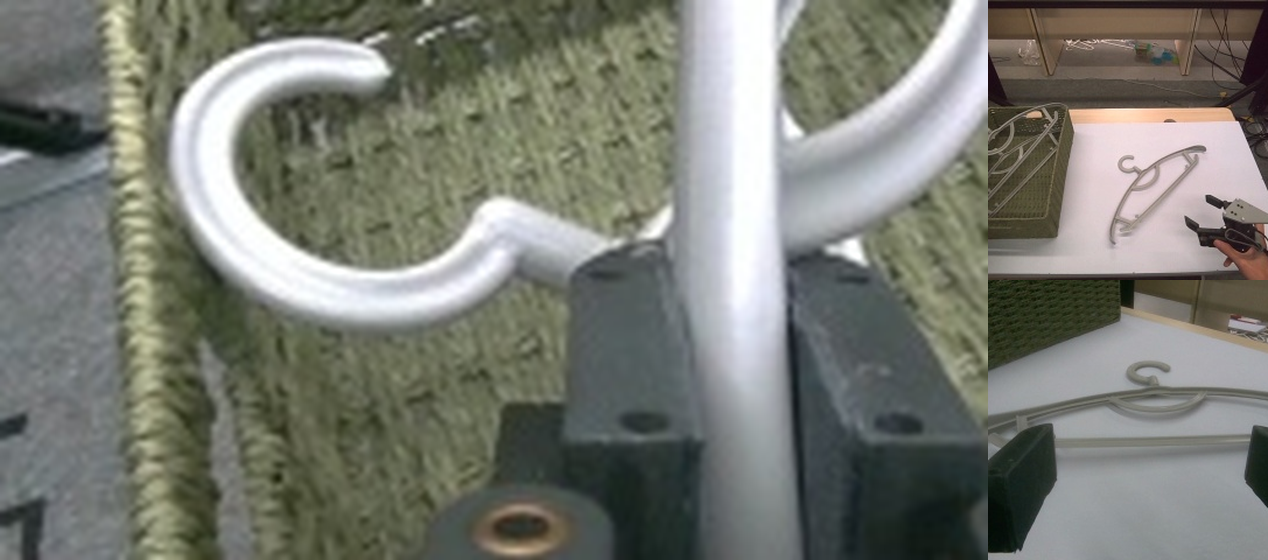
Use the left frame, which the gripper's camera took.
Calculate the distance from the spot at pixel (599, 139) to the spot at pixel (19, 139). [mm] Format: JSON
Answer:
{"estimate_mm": 1127}
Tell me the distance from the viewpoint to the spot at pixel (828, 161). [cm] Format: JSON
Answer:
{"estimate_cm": 14.4}
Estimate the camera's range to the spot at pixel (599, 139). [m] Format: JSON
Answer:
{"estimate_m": 0.312}
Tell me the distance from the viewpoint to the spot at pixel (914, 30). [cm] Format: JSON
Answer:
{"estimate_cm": 31.1}
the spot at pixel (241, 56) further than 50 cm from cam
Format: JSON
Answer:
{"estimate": false}
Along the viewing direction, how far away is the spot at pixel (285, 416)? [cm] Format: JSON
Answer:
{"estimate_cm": 22.3}
